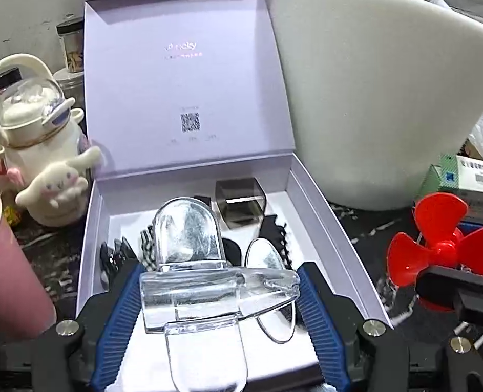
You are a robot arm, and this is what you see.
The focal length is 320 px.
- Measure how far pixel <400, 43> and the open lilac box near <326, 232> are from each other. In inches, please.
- Roughly 7.6 in
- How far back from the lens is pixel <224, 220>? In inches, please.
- Roughly 13.2 in
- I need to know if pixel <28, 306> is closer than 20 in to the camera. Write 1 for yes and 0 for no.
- 1
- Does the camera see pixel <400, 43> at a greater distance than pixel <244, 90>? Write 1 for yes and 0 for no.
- 0
